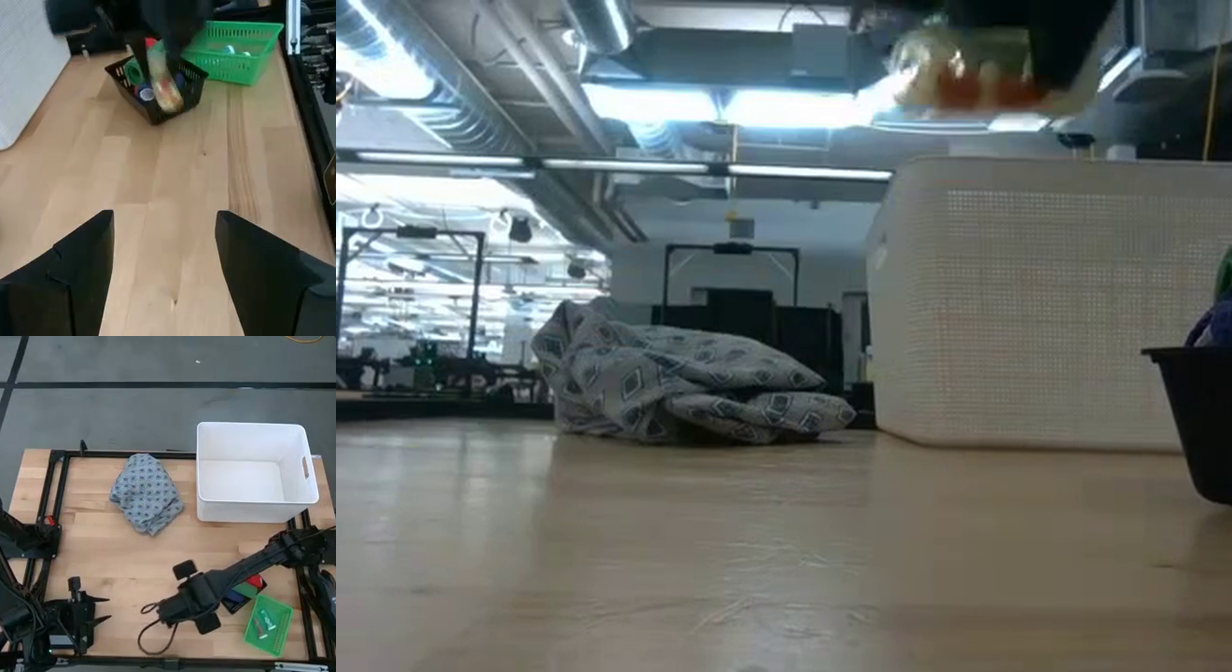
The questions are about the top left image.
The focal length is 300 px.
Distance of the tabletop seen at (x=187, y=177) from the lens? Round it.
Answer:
15in or so.
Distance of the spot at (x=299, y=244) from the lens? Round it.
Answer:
13in or so.
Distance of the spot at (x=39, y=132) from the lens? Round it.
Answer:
19in or so.
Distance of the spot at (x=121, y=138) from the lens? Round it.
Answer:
18in or so.
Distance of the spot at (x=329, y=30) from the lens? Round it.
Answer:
26in or so.
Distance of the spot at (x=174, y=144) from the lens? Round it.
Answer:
17in or so.
